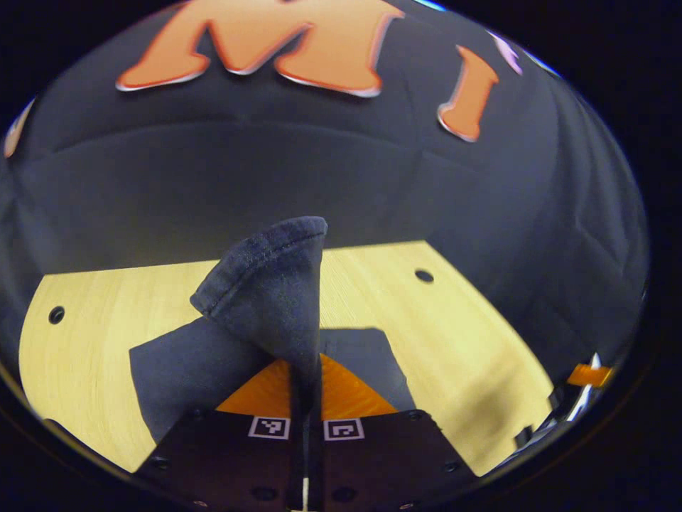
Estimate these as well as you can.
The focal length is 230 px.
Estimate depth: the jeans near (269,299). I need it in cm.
The jeans near (269,299) sits about 10.8cm away.

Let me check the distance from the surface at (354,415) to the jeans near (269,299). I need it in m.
The distance is about 0.075m.

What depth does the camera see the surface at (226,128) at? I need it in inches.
It's 9.0in away.

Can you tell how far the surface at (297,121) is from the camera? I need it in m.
0.267m or so.

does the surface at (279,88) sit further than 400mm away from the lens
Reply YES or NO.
NO

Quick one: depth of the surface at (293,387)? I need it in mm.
Approximately 94mm.

